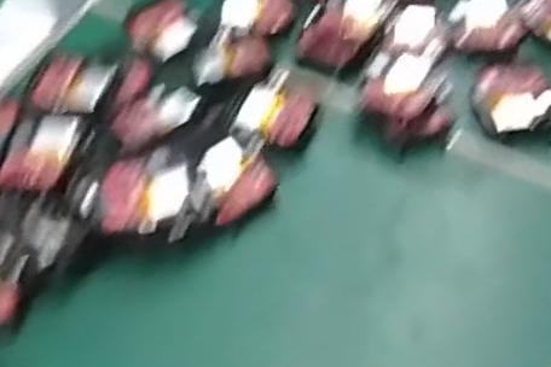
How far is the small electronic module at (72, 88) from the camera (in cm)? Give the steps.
Edge pixels: (33, 76), (108, 93)
True size ≈ 3.9 cm
Size in the image = √((108 - 33)² + (93 - 76)²) = 77 px
Focal length ≈ 780 px
Distance = focal length · true size / size in the image = 780 · 3.9 / 77 = 39.5 cm
